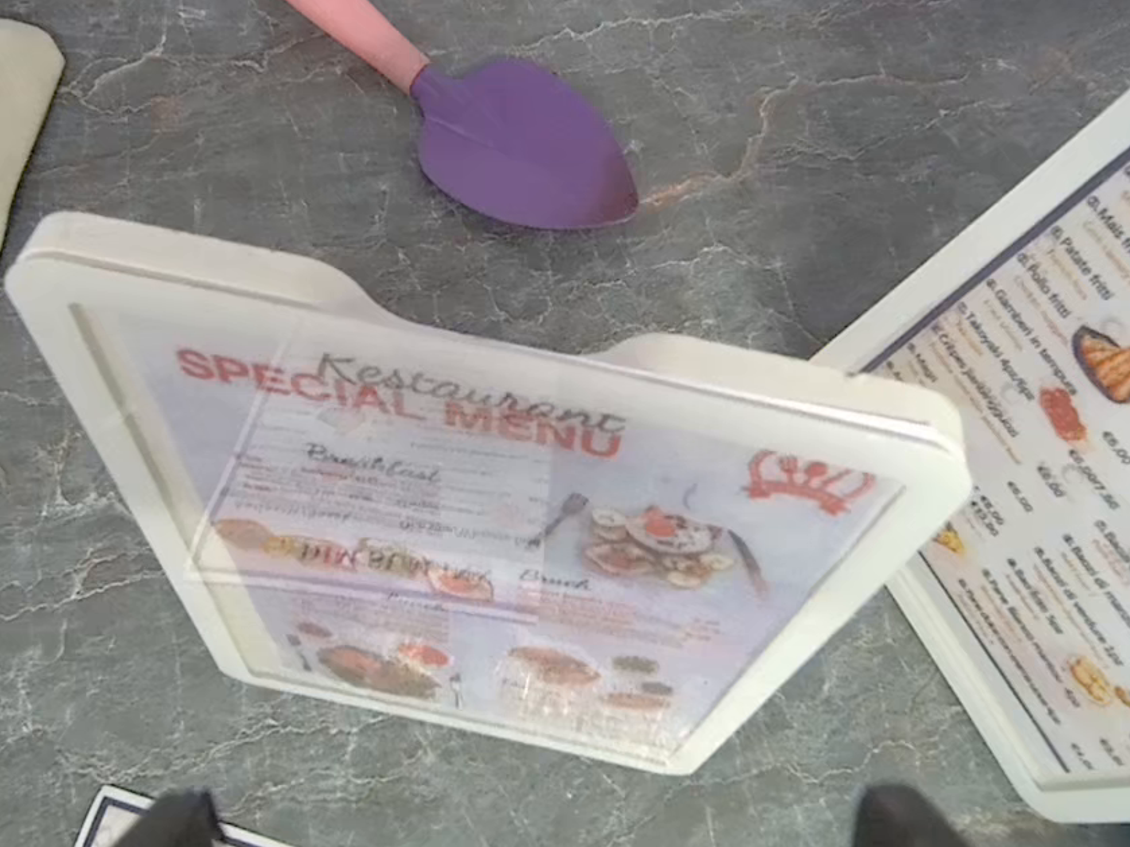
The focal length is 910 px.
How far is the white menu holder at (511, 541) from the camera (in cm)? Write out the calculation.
Real size: about 16.9 cm
Edges: (88, 433), (872, 596)
Apparent size = sqrt((872 - 88)^2 + (596 - 433)^2) = 801 px
Depth = focal length * real size / apparent size = 910 * 16.9 / 801 = 19.2 cm
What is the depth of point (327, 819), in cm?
31.6
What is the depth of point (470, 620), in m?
0.239
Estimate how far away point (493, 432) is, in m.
0.168
